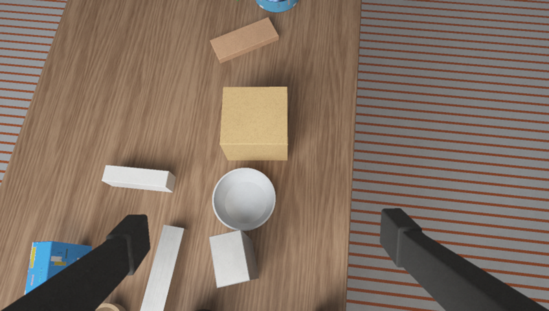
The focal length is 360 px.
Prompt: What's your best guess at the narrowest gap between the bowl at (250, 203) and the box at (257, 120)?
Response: 2.2 cm

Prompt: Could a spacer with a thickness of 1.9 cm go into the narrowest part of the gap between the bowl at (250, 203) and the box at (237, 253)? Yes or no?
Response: No

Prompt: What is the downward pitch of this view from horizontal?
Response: 72 degrees

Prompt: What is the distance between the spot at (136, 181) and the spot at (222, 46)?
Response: 26.5 cm

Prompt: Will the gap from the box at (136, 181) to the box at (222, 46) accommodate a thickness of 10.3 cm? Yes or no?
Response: Yes

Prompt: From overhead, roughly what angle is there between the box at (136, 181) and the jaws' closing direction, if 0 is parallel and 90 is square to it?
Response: 8 degrees

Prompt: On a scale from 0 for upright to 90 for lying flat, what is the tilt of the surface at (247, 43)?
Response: 89 degrees

